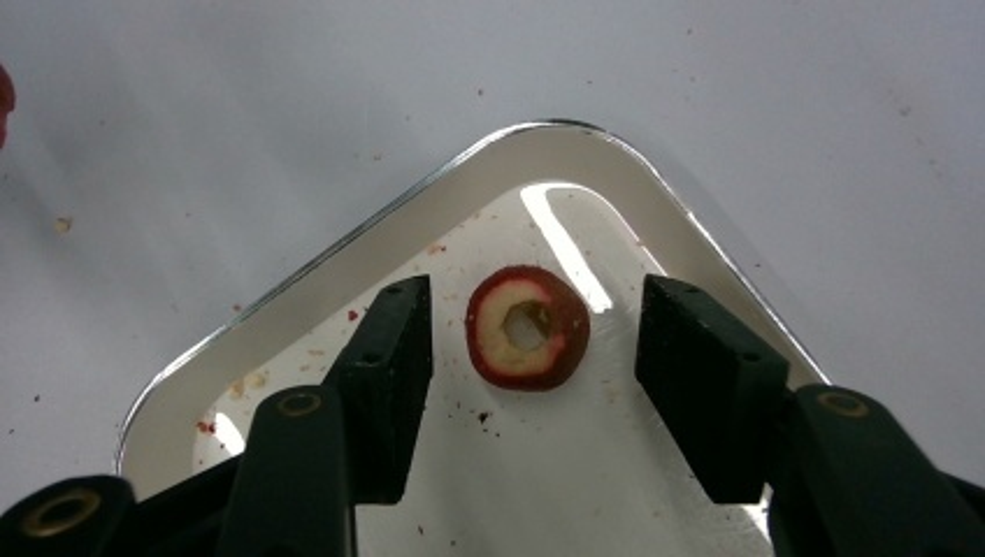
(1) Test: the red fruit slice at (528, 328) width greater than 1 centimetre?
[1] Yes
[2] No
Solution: [1]
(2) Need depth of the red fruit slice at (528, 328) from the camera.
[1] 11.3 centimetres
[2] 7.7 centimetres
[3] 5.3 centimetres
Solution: [1]
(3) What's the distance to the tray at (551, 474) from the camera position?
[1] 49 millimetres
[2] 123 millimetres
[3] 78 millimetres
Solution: [2]
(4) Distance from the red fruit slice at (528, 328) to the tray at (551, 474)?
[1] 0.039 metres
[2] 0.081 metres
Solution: [1]
